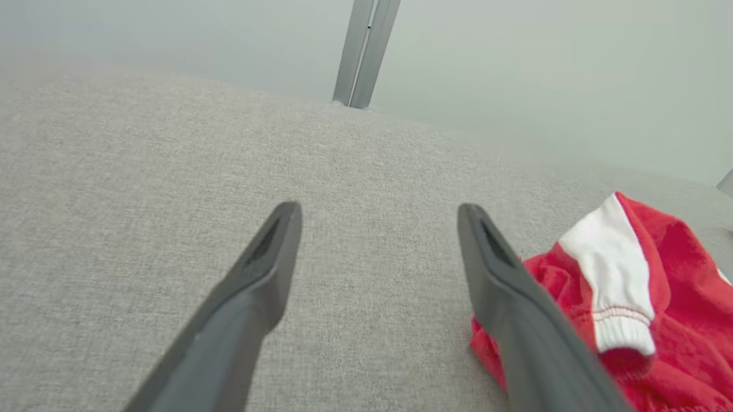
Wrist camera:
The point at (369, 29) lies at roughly 673 mm from the camera.
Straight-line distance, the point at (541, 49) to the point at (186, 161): 692 mm.
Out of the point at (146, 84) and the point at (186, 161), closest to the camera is the point at (186, 161).
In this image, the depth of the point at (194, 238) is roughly 226 mm.
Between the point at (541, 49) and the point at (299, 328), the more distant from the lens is the point at (541, 49).
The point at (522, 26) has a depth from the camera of 690 mm.
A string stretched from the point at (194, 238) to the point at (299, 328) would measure 83 mm.
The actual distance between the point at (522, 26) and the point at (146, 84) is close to 630 mm.
